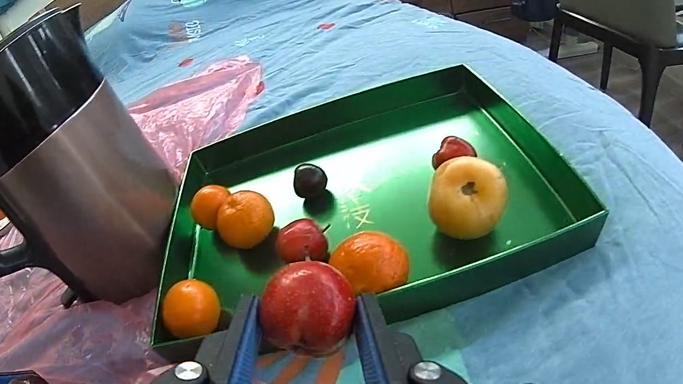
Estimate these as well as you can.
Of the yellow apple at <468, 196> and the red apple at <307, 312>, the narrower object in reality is the red apple.
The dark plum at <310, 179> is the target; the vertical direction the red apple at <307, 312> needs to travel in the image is up.
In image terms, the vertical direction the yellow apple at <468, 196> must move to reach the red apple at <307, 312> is down.
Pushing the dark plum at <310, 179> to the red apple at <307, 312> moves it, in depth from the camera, closer
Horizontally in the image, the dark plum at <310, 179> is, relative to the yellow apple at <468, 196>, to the left.
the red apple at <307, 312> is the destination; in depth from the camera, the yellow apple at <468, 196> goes closer
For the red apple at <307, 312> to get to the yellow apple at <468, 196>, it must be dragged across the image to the right.
